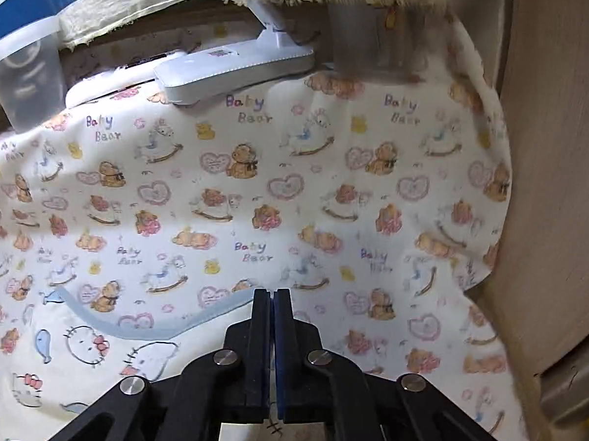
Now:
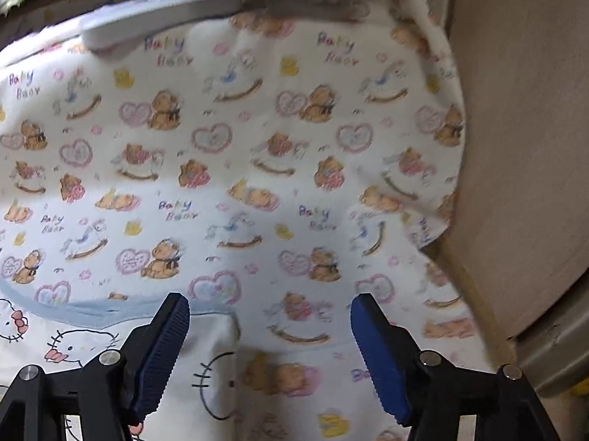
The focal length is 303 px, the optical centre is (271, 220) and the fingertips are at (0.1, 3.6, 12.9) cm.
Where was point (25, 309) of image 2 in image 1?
[106, 333]
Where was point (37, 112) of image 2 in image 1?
[117, 155]
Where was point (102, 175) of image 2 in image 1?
[178, 213]
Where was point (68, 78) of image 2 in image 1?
[150, 127]
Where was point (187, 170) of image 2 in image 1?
[260, 213]
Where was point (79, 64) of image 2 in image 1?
[161, 115]
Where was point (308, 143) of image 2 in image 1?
[372, 193]
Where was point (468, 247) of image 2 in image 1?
[507, 291]
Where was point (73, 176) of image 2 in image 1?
[149, 212]
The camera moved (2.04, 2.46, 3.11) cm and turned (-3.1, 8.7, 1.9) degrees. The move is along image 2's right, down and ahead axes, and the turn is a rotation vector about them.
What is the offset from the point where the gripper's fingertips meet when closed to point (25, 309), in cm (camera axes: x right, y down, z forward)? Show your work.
Match in image 1: (106, 333)
Lens distortion: too large to triangulate
Depth: about 15.9 cm
Right of the camera: about -18.0 cm
Down from the camera: about 6.5 cm
From the fingertips = (right, down, depth) - fingertips = (-18.0, 6.5, 15.9) - (0.1, 3.6, 12.9) = (-18.1, 2.9, 3.0) cm
Between the fingers? no
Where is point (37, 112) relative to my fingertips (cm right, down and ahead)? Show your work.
Match in image 1: (117, 155)
Lens distortion: too large to triangulate
Depth: about 18.8 cm
Right of the camera: about -20.0 cm
Down from the camera: about -9.2 cm
From the fingertips = (right, down, depth) - fingertips = (-20.0, -9.2, 18.8) - (0.1, 3.6, 12.9) = (-20.1, -12.8, 5.9) cm
Between the fingers? no
